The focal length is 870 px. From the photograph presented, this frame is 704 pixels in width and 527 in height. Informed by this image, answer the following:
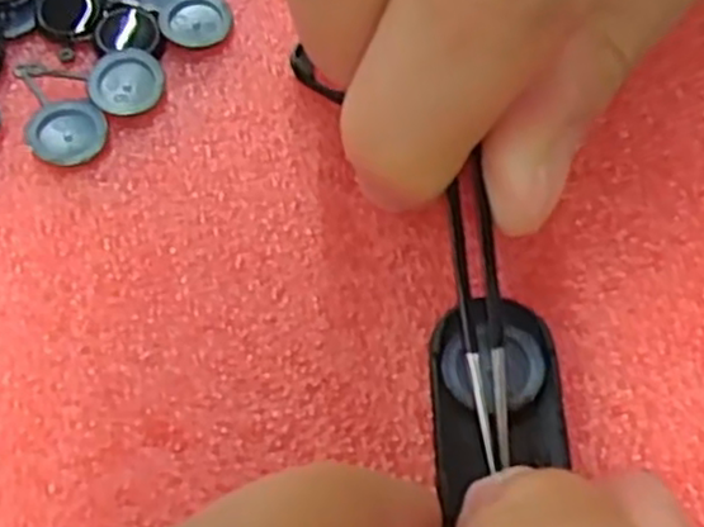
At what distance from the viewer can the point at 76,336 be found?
105 millimetres

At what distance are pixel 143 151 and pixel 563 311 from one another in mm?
61

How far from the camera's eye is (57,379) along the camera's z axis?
0.10m

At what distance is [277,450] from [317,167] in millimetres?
40

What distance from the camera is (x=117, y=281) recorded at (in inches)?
4.30

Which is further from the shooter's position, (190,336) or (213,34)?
(213,34)

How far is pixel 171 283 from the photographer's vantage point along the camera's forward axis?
10.9 centimetres

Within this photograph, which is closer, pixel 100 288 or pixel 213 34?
pixel 100 288

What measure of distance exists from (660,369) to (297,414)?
42mm

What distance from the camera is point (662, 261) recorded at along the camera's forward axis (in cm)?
10.8

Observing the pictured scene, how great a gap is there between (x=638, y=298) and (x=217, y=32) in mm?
72

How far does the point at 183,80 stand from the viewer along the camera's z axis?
128 mm

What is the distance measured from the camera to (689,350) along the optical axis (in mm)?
102

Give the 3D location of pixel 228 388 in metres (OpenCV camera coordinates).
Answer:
(-0.014, 0.015, 0.101)

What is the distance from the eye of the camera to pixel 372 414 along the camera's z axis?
99 mm

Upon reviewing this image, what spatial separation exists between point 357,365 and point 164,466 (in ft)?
0.08

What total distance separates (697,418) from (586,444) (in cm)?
1.2

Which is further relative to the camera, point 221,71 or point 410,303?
point 221,71

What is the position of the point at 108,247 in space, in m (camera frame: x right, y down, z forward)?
(-0.032, -0.002, 0.112)

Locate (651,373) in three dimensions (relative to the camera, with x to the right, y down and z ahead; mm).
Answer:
(34, 12, 100)

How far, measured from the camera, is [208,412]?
3.91 inches
